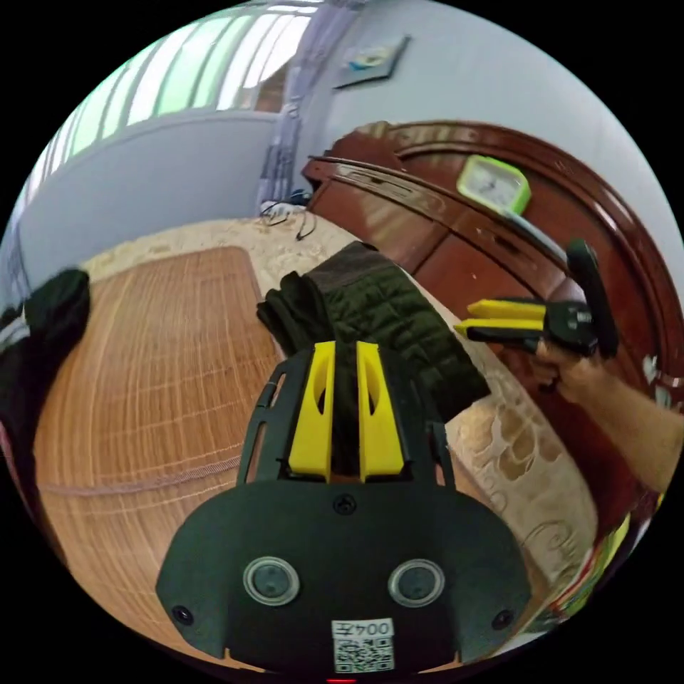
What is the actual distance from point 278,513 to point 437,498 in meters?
0.047

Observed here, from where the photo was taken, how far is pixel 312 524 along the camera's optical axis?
0.136 ft

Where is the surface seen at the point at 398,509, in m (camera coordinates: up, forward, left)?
(-0.045, 0.045, -0.015)

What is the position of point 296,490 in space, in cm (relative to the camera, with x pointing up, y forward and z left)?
(-4.1, 4.9, 1.4)

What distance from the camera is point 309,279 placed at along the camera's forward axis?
377mm

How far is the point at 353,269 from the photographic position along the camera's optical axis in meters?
0.401

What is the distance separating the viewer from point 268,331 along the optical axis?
38.4cm

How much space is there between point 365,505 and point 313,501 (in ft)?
0.048

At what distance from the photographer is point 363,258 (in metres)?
0.421

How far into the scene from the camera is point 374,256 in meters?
0.428

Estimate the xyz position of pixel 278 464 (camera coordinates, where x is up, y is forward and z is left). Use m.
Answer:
(-0.040, 0.061, 0.023)

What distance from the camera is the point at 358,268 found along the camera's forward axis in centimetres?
40.2

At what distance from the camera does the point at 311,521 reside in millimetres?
42

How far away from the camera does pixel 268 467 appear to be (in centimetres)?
6.0
